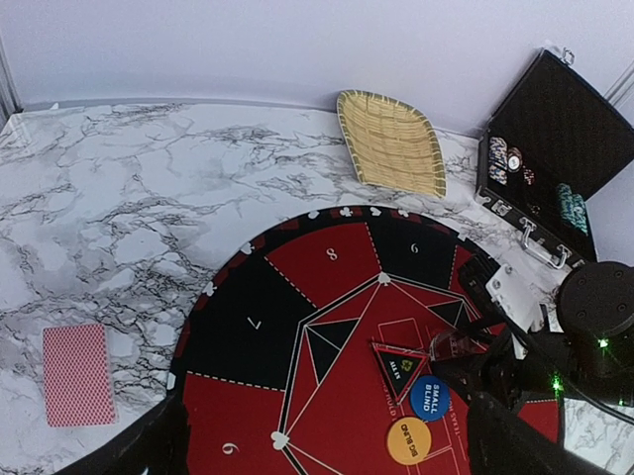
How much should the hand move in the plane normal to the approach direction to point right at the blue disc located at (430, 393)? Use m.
Right by 0.109 m and down by 0.182 m

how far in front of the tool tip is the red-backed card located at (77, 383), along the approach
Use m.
0.081 m

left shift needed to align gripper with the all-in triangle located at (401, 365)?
No

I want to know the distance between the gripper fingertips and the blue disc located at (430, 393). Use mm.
263 mm

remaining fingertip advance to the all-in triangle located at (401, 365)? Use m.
0.175 m

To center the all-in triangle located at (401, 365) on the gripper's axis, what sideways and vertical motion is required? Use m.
Right by 0.078 m and down by 0.157 m

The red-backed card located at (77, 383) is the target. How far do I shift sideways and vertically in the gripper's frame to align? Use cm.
Left by 20.7 cm and down by 10.7 cm

